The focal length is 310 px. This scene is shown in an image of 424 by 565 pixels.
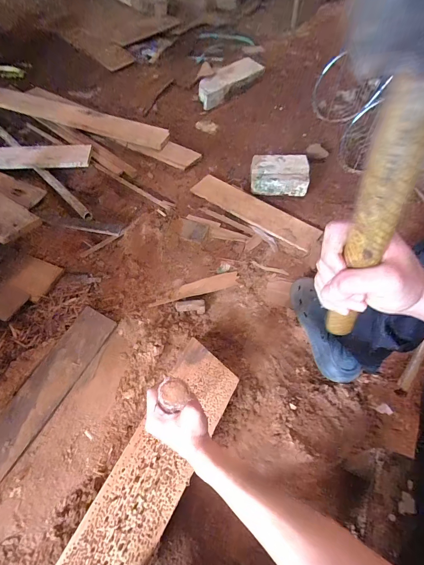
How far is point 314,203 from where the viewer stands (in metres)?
1.047

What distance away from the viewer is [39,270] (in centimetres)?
76.6

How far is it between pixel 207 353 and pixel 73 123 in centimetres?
102.1

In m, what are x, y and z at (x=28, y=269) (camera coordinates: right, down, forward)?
(-0.463, -0.030, 0.750)

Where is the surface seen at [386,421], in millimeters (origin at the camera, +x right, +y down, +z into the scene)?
(375, 303, 666)

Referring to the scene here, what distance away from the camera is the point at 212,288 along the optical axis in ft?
2.623

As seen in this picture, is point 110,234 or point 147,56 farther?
point 147,56

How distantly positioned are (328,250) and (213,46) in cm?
182.5

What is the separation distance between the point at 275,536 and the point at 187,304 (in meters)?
0.513

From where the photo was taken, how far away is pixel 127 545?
0.422 meters

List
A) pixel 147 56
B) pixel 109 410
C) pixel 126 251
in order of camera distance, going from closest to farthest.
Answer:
1. pixel 109 410
2. pixel 126 251
3. pixel 147 56

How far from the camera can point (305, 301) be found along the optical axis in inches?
29.45

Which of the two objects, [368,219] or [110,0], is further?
[110,0]

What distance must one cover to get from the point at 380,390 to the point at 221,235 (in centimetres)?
55.4

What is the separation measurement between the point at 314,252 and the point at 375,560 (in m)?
0.726

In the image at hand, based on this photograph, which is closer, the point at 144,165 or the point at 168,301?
the point at 168,301

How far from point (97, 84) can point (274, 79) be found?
837mm

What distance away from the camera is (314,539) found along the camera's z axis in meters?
0.271

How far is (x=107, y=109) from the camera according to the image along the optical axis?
1.263 meters

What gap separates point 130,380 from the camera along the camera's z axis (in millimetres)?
612

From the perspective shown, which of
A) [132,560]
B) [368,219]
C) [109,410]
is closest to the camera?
[368,219]

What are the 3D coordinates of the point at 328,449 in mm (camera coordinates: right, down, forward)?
(225, 329, 588)

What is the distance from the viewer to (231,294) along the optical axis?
0.798m
